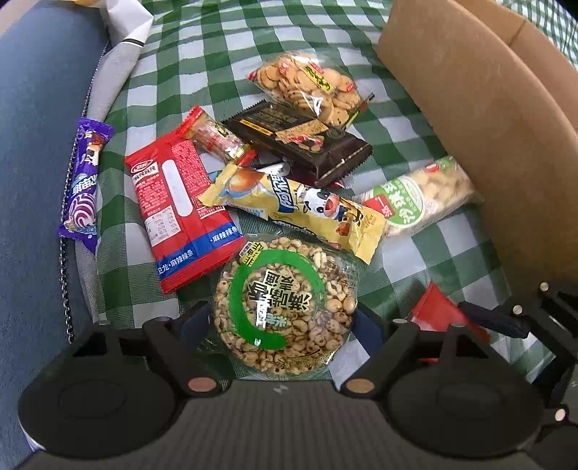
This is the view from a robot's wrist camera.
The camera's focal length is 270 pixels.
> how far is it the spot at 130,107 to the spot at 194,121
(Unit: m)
0.095 meters
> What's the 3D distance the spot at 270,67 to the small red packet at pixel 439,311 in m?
0.243 meters
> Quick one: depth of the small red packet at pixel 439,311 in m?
0.153 meters
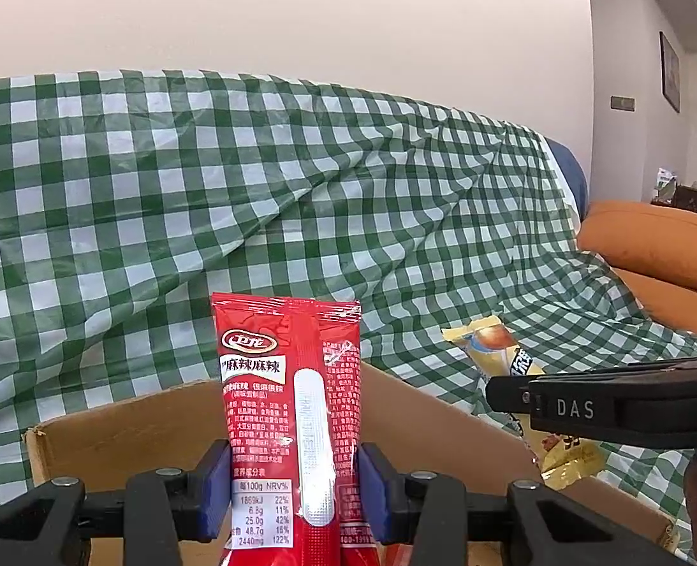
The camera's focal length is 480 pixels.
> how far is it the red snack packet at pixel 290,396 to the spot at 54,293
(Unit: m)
0.442 meters
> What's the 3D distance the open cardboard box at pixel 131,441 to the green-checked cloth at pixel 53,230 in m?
0.302 meters
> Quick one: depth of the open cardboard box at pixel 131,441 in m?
0.323 meters
